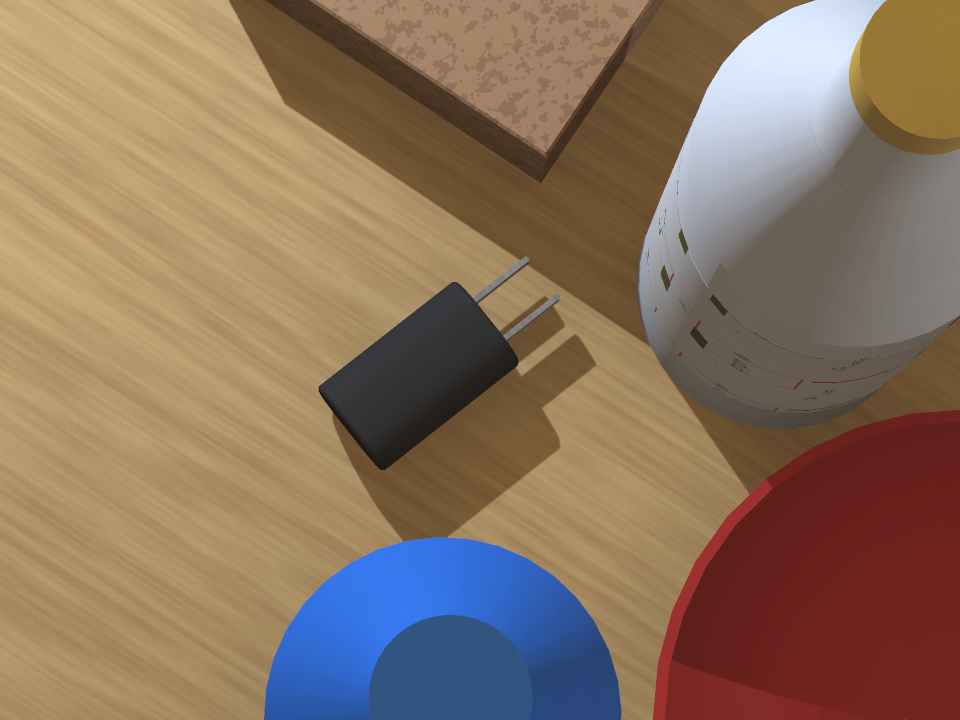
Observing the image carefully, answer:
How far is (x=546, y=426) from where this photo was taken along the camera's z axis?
101.1cm

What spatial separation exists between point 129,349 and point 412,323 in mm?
77

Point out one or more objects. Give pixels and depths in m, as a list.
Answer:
- bottle (812, 214): 0.794 m

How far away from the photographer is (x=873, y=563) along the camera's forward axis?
100.1 centimetres

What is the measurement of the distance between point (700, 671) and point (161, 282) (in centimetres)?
17.6

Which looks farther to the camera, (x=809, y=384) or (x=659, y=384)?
(x=659, y=384)

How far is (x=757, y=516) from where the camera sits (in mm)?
970

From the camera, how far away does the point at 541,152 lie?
97.8cm

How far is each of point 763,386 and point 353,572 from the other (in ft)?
0.52

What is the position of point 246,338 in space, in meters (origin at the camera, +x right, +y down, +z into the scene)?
(-0.062, -0.006, 1.012)

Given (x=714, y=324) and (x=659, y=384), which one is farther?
(x=659, y=384)

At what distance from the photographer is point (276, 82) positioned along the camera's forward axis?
102.0cm

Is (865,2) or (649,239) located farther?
(649,239)

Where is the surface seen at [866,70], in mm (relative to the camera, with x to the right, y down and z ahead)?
(72, -54, 717)

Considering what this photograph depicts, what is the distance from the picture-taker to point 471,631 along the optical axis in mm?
703

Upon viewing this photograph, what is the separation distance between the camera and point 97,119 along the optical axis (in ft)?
3.34

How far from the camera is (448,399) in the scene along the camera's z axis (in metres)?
0.99

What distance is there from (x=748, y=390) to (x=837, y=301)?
0.442 ft
